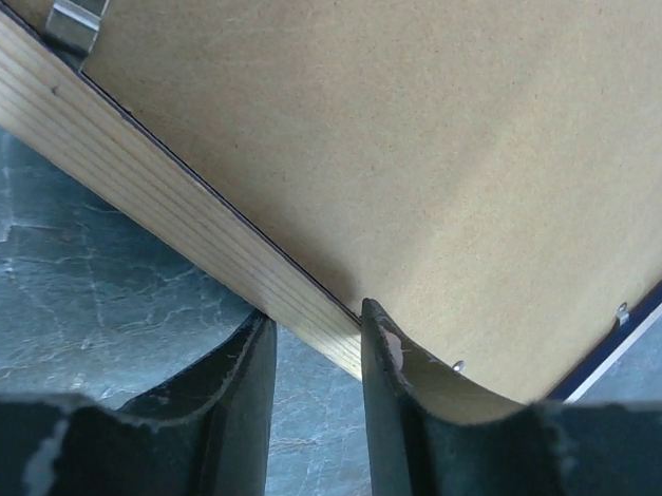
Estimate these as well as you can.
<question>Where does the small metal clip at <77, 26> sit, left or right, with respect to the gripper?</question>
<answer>It's left for the small metal clip at <77, 26>.</answer>
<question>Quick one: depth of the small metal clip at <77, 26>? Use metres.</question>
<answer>The small metal clip at <77, 26> sits about 0.088m away.</answer>
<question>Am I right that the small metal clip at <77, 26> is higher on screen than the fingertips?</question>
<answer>Yes.</answer>
